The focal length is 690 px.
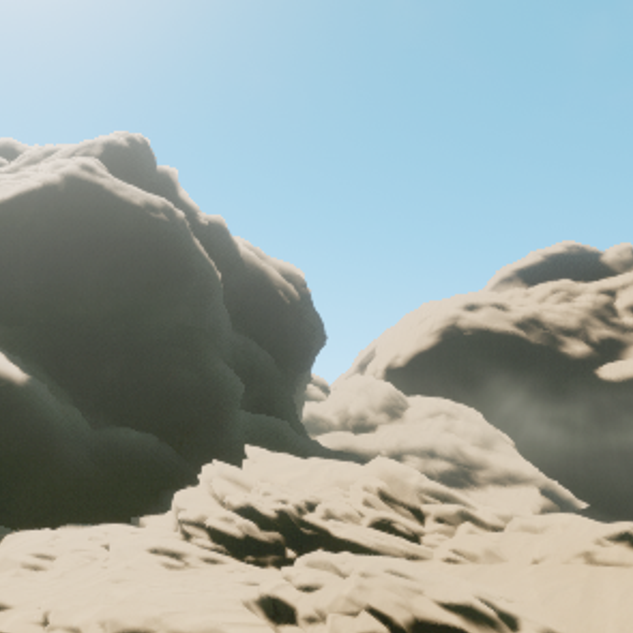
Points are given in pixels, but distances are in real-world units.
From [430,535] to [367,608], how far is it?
6.65 m

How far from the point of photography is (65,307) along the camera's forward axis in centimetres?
3821

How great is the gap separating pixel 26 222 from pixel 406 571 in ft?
106

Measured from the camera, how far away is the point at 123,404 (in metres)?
35.9

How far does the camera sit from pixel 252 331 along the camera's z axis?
62074 mm

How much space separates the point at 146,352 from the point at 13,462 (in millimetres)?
14755

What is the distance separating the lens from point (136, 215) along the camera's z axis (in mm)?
42901

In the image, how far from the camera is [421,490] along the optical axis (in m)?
22.2

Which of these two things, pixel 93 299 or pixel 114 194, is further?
pixel 114 194

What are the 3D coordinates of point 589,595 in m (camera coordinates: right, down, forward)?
(4.95, 5.02, 14.93)

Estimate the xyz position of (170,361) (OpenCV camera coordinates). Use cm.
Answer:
(-836, 235, 3886)

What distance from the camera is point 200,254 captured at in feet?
152

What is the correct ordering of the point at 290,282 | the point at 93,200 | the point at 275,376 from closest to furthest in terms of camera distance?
1. the point at 93,200
2. the point at 275,376
3. the point at 290,282

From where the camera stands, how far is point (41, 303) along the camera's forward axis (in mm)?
37259

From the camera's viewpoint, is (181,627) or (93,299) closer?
(181,627)

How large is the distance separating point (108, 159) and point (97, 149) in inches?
48.7

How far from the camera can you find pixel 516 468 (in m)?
85.1

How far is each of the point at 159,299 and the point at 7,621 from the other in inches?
1157

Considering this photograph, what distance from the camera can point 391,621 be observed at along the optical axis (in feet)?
44.5

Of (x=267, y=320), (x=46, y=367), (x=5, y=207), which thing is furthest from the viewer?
(x=267, y=320)

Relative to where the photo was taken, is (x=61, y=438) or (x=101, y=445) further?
(x=101, y=445)

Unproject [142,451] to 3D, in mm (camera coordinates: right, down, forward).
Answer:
(-8002, 5888, 31750)

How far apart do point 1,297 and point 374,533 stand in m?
26.3
